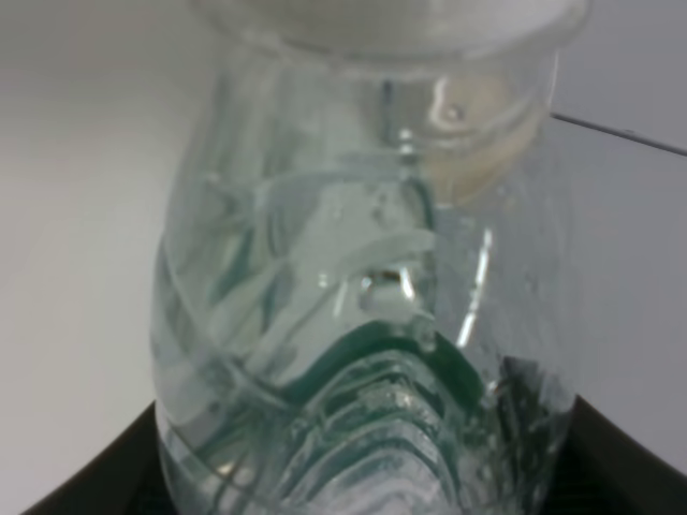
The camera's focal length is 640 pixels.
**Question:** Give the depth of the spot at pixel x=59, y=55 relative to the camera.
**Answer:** Approximately 19.5 cm

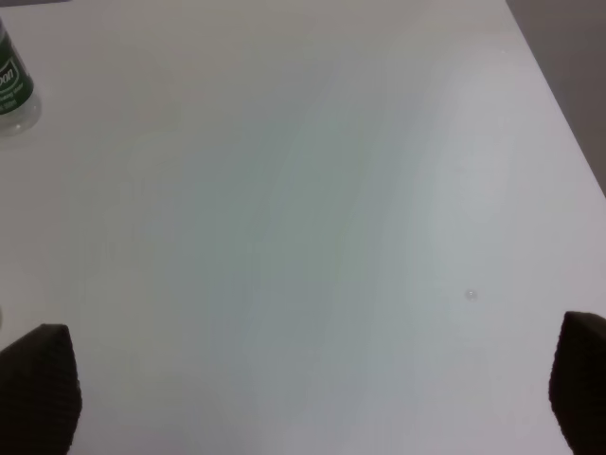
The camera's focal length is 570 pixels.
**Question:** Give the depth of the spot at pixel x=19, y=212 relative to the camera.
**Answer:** Approximately 41.9 cm

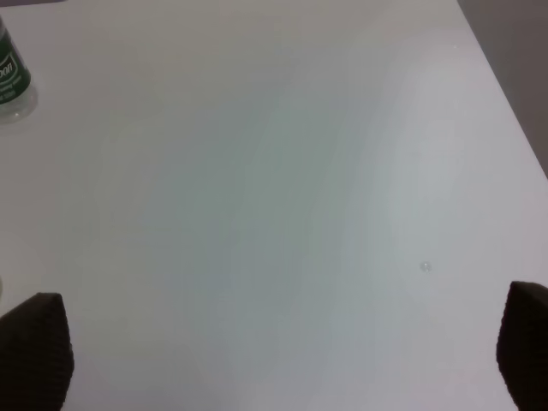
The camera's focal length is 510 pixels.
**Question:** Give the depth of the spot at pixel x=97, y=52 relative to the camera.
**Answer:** Approximately 52.7 cm

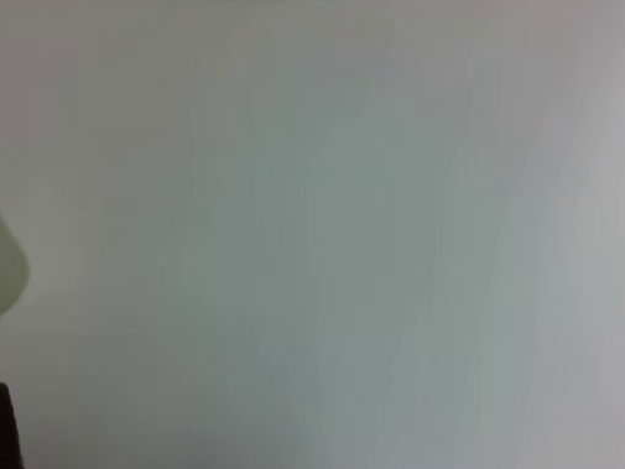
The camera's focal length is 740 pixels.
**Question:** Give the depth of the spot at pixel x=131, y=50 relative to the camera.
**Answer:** Approximately 45.7 cm

